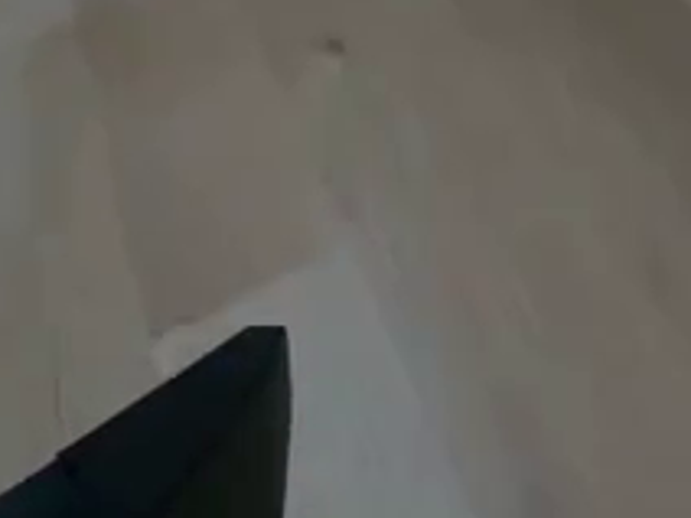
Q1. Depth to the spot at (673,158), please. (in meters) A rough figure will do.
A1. 0.20 m or so.

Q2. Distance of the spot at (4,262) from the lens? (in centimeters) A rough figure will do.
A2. It's roughly 24 cm from the lens.

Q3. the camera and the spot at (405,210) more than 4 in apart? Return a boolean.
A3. true

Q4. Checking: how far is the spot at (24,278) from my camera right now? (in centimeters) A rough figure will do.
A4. I'd say 23 cm.

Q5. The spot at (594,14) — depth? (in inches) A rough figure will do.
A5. Close to 9 in.

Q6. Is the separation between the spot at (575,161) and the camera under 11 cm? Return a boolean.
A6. false

